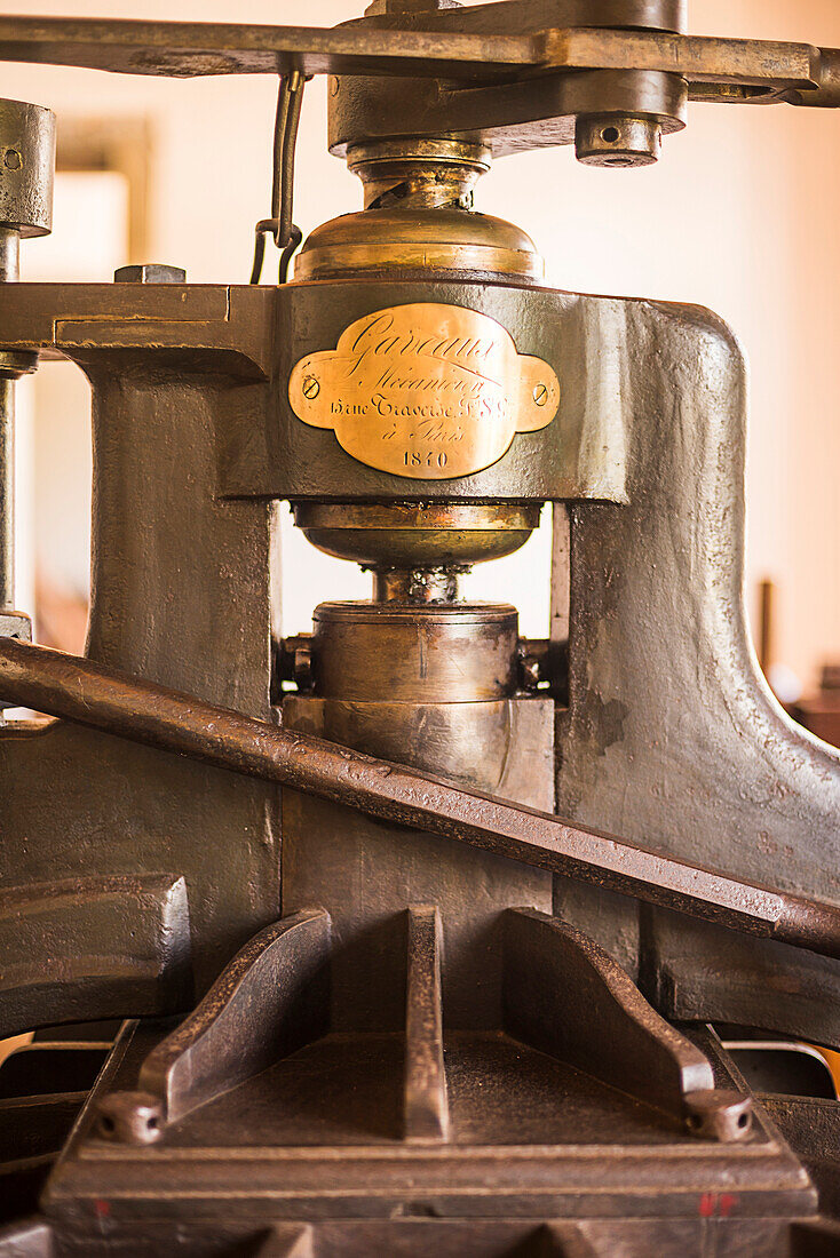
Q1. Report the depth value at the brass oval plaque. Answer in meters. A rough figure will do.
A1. 1.3

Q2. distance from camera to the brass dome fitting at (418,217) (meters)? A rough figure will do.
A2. 1.4

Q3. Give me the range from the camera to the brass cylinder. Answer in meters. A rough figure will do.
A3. 1.4

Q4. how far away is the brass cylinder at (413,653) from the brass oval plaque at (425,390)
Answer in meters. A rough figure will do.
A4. 0.2

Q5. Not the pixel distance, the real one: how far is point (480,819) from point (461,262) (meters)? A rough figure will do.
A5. 0.4

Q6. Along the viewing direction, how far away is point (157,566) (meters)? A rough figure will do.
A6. 1.4

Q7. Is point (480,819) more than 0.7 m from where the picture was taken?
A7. Yes

